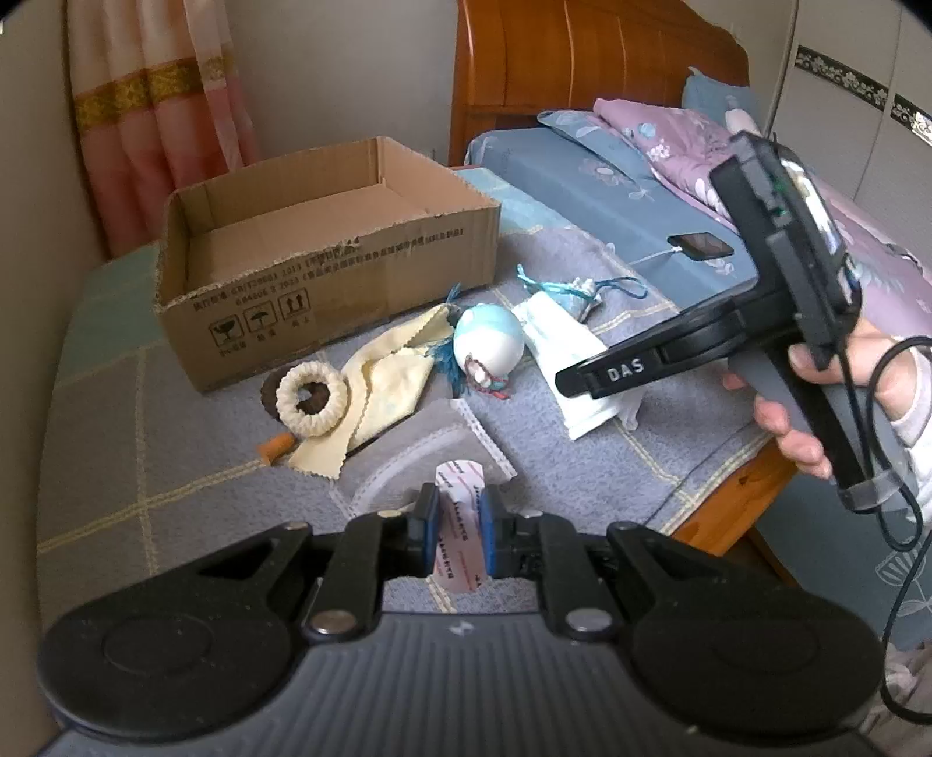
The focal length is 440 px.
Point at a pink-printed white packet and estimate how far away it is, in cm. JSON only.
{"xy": [461, 495], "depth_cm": 14.4}
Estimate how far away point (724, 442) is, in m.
0.264
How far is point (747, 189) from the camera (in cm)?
13.6
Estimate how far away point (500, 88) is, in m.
0.984
